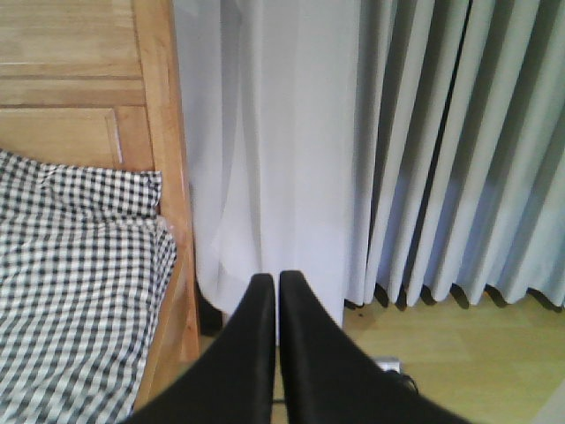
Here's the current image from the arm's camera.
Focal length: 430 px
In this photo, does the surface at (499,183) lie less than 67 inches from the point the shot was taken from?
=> Yes.
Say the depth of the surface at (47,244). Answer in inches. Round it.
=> Roughly 31 inches.
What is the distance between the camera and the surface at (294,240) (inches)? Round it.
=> Roughly 45 inches.
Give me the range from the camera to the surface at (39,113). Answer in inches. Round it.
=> Roughly 35 inches.
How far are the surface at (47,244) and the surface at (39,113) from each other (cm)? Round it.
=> Roughly 29 centimeters.
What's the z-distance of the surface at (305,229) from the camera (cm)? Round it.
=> Roughly 113 centimeters.
